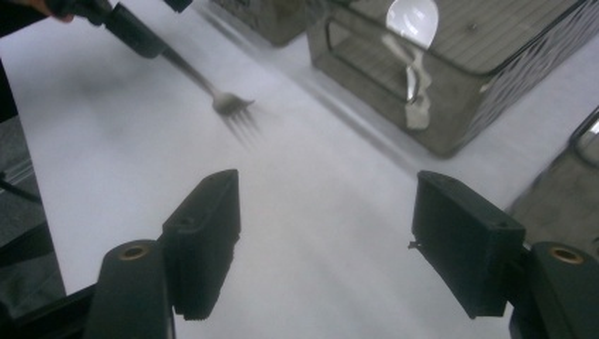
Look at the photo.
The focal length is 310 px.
Tell me how far into the scene the spot at pixel x=513, y=230 sits, measured from the camera.
A) 237 mm B) 101 mm C) 155 mm D) 66 mm
D) 66 mm
Estimate the distance from the camera to the fork seen at x=230, y=105.
A) 268 mm B) 47 mm C) 84 mm D) 150 mm
A) 268 mm
How far back from the lens is the spot at pixel x=533, y=273?
A) 28 mm B) 62 mm
B) 62 mm
So how far away from us is the spot at pixel x=202, y=62 in this picture?
A) 93 mm B) 168 mm C) 306 mm D) 51 mm
C) 306 mm
Report the depth value at the spot at pixel x=33, y=250.
A) 579 mm B) 360 mm
B) 360 mm
Let me know whether the spot at pixel x=202, y=58 is farther from the camera than 200 mm.
A) No B) Yes
B) Yes
